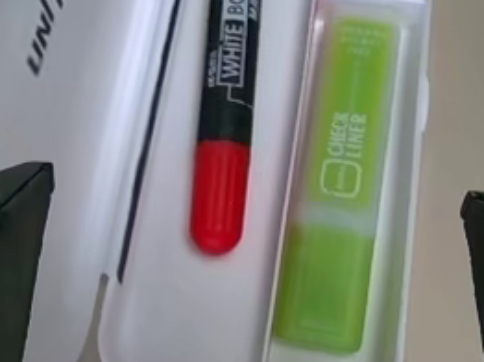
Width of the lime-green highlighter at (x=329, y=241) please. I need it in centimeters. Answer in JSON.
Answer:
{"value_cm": 2.5}
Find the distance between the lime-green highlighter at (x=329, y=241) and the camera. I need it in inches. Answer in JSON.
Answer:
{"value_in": 8.4}
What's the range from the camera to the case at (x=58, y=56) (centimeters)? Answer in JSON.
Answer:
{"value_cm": 20.3}
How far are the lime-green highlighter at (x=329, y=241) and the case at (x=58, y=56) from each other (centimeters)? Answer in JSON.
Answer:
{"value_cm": 9.4}
